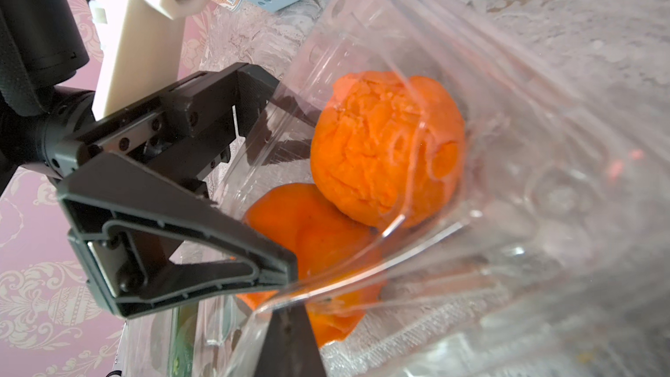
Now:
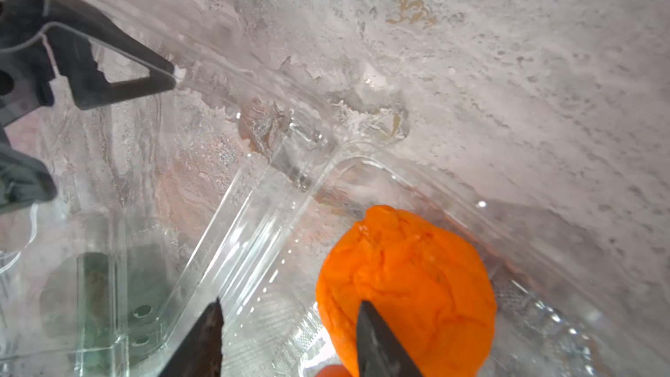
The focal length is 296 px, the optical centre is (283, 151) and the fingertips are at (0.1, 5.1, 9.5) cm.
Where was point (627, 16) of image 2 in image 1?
out of view
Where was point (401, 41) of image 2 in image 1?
[512, 28]
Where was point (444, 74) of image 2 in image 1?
[586, 50]
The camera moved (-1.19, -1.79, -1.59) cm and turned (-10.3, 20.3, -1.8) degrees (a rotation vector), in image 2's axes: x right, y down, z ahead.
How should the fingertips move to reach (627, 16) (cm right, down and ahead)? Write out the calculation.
In image 1: out of view, so can't triangulate
Depth ≈ 11.6 cm
Right of the camera ≈ 13.5 cm
Down from the camera ≈ -4.9 cm
Offset = (right, down, depth) - fingertips = (13.5, -4.9, 11.6) - (0.1, 5.1, 9.5) = (13.4, -10.0, 2.1) cm
Between the fingers? no
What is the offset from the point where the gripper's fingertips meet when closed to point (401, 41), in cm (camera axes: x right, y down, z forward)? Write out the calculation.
In image 1: (512, 28)
Lens distortion: small
With the camera's turn undone = (512, 28) rotated by (10.3, -20.3, 1.8) degrees = (391, -5)
Disparity in y = -5 - 41 = -46 px
Pixels from centre = -5 - 151 = -156 px
Depth = (focal length · move down - pixels from centre · move ahead) / disparity = (296 · (-1.79) - (-156) · (-1.59)) / (-46) = (-529.84 - 248.04) / (-46) = -777.88 / (-46) = 16.9 cm
Right of the camera ≈ 6.7 cm
Down from the camera ≈ -5.8 cm
Offset = (right, down, depth) - fingertips = (6.7, -5.8, 16.9) - (0.1, 5.1, 9.5) = (6.6, -10.9, 7.4) cm
Between the fingers? no
